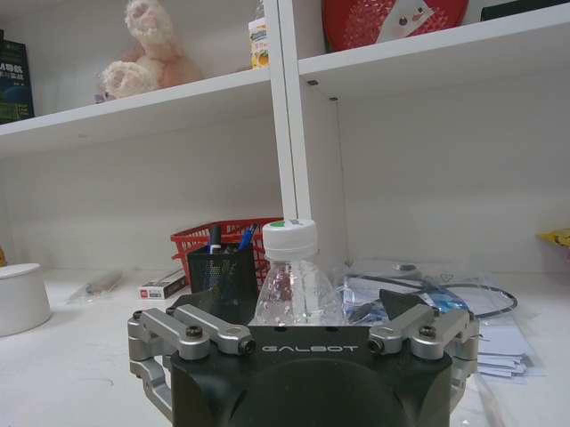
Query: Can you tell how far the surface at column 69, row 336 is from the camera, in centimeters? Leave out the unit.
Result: 51.1
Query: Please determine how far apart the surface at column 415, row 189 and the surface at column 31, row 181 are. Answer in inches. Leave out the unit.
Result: 39.6
